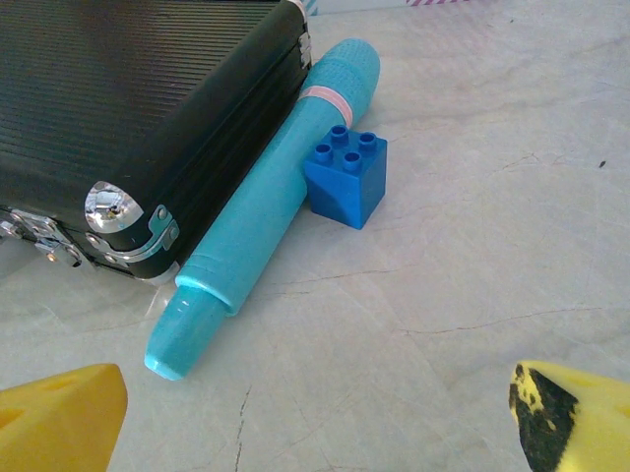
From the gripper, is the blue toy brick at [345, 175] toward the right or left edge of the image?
right
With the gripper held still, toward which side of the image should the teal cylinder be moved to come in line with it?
right
